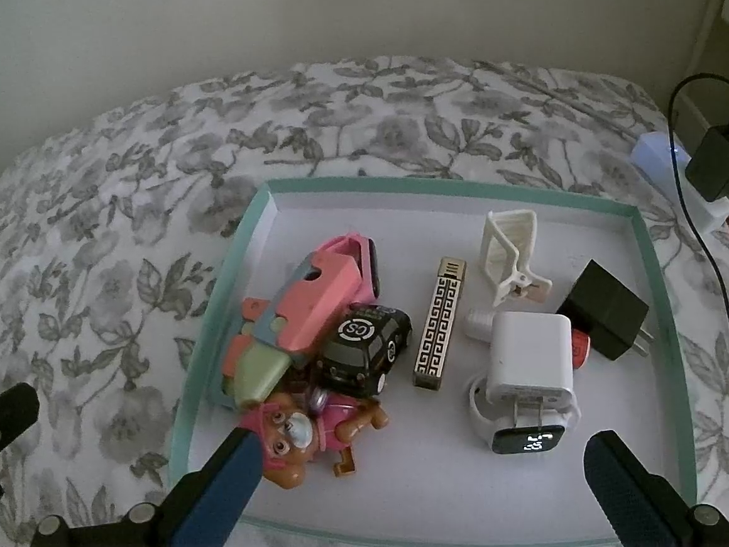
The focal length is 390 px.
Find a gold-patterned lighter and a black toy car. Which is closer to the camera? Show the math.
Gold-patterned lighter: pixel (440, 331), depth: about 21.7 cm
Black toy car: pixel (366, 349), depth: about 17.8 cm
Depths: 17.8 < 21.7
Answer: black toy car
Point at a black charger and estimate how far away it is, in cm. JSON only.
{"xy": [605, 309], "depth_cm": 21.6}
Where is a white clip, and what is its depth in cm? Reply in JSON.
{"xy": [511, 245], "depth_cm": 20.9}
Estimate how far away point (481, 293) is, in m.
0.254
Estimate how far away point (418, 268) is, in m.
0.262
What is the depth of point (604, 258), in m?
0.266
